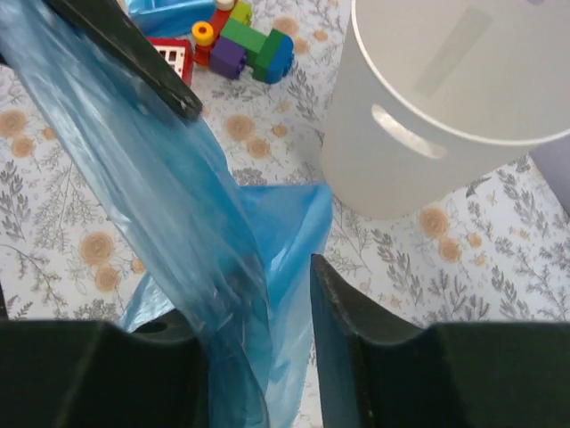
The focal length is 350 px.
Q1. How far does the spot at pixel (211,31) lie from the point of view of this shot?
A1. About 44.4cm.

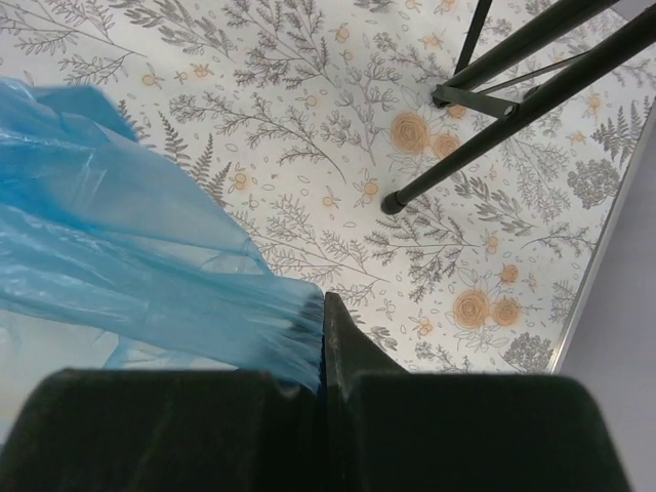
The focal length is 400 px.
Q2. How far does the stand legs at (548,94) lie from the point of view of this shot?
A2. About 20.5cm.

